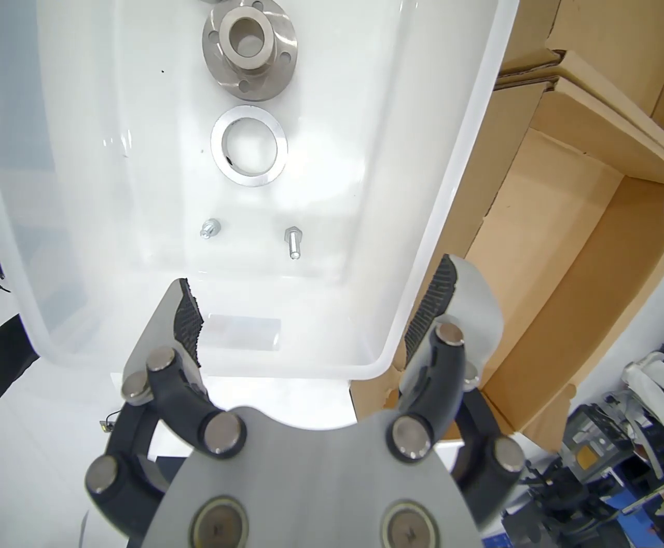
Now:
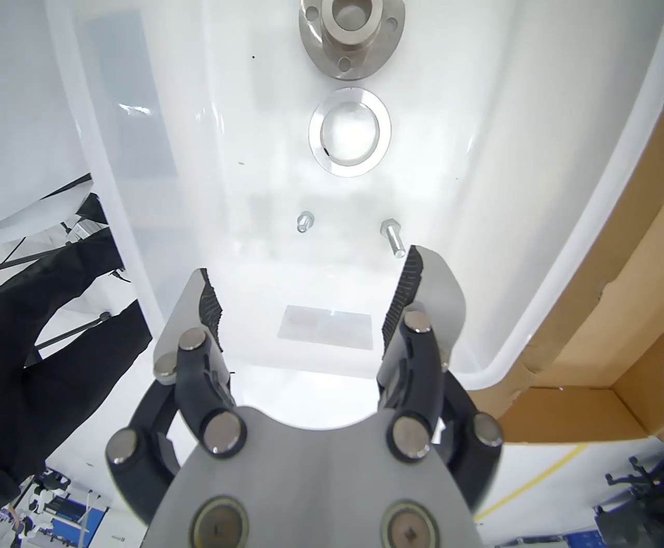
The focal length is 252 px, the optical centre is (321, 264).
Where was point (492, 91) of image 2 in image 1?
[372, 124]
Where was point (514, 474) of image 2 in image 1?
hidden
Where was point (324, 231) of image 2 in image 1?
[230, 237]
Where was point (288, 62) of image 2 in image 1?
[192, 76]
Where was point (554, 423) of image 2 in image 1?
hidden
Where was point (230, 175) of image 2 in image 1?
[129, 176]
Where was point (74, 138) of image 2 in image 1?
out of view
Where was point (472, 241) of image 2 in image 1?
[366, 250]
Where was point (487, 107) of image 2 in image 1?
[369, 137]
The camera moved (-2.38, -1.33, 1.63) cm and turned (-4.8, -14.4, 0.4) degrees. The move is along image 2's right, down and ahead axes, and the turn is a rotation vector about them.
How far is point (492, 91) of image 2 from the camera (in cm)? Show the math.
In image 1: (372, 124)
Lens distortion: too large to triangulate
Estimated depth ≈ 14.1 cm
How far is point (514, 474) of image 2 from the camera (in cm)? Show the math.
In image 1: hidden, so can't triangulate
Estimated depth ≈ 211.9 cm
